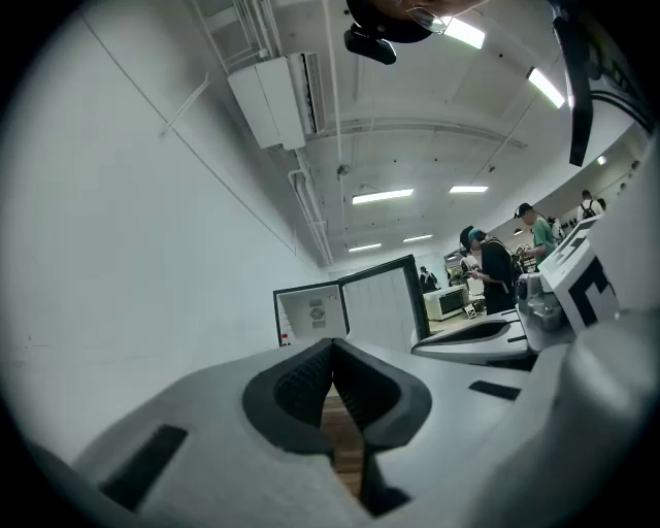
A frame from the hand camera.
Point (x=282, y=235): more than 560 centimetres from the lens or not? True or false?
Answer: False
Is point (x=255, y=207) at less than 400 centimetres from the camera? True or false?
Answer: True
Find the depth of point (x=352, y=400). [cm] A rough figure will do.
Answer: 8
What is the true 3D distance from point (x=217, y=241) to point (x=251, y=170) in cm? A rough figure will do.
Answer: 107
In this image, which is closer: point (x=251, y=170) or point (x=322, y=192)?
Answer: point (x=251, y=170)
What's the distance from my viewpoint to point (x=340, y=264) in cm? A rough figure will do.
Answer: 507
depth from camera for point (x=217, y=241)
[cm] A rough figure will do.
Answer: 93
